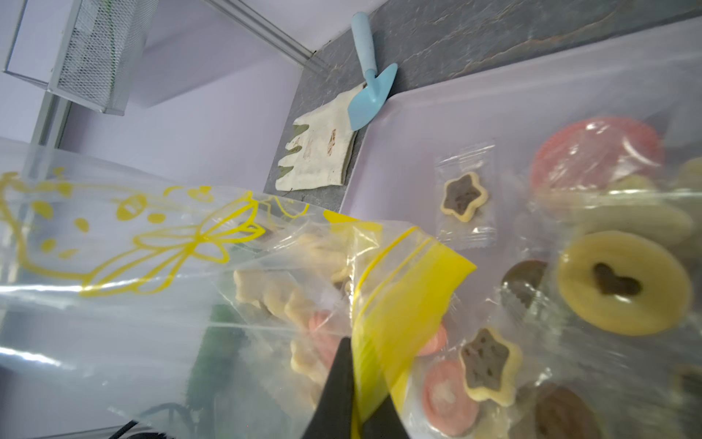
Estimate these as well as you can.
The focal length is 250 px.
The estimated depth of pixel (511, 93) from the camera is 15.3 cm.
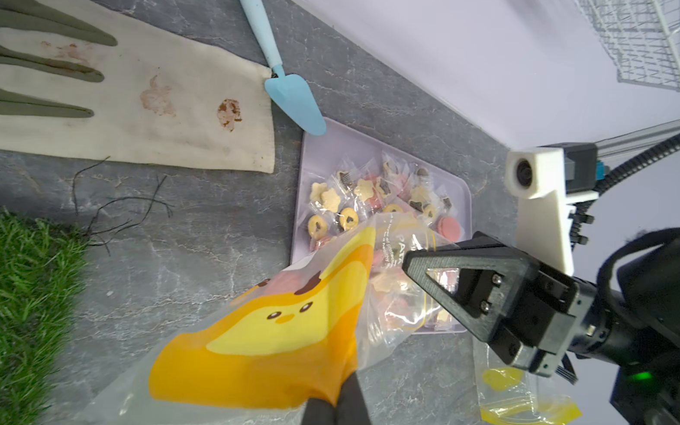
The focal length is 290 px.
The estimated depth of pixel (245, 221) from the camera is 33.3 cm.
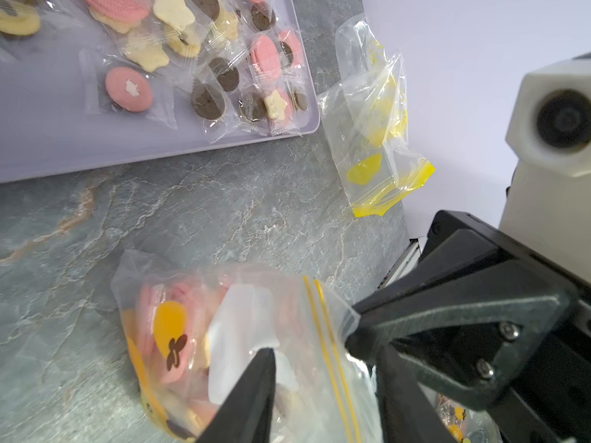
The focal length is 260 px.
The estimated depth of the tray located at (27, 138) from the camera is 17.8 cm.
